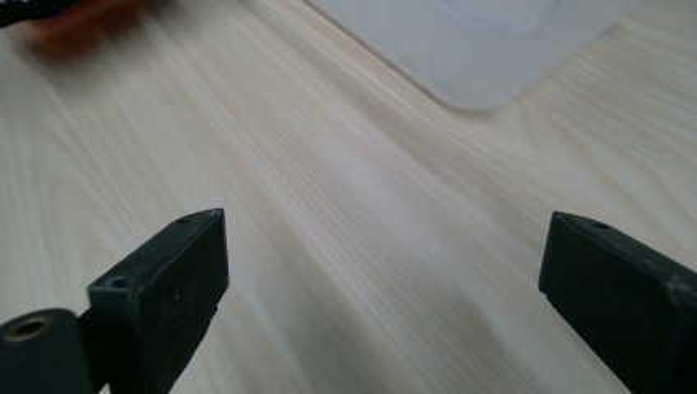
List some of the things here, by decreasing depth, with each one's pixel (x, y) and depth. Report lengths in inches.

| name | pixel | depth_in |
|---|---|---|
| orange object | [79, 30] | 8.4 |
| translucent plastic container | [474, 54] | 5.2 |

